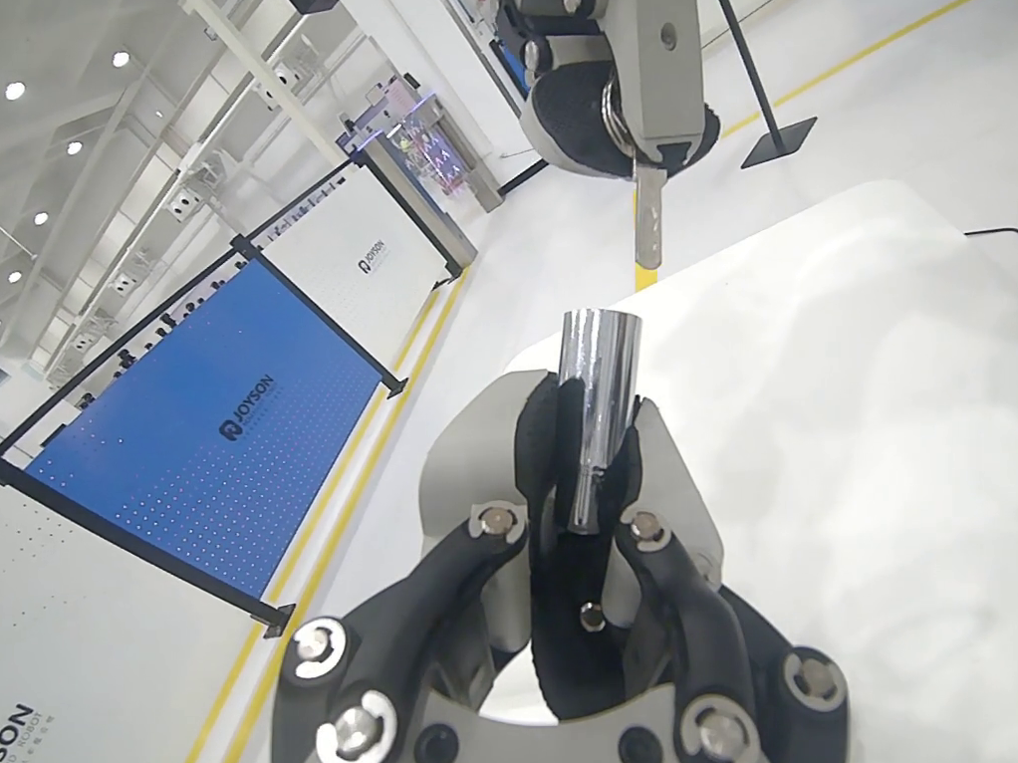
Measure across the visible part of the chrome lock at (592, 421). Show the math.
Physical size ≈ 5.1 cm
Edge pixels: (580, 534), (604, 309)
Apparent size = √((604 − 580)² + (534 − 309)²) = 226 px
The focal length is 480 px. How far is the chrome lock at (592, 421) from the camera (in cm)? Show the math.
Distance from the camera = focal length × physical size / apparent size = 480 × 5.1 / 226 = 10.8 cm
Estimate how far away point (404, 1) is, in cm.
402.5
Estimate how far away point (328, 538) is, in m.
2.268
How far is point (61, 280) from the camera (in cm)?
473.4
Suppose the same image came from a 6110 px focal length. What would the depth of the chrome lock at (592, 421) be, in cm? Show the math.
Distance from the camera = focal length × physical size / apparent size = 6110 × 5.1 / 226 = 137.9 cm
